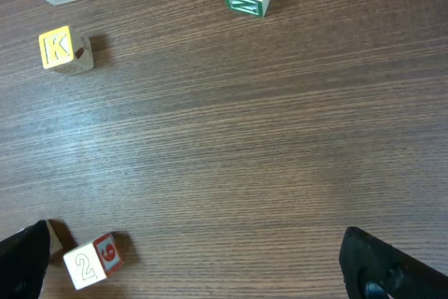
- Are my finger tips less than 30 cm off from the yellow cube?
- Yes
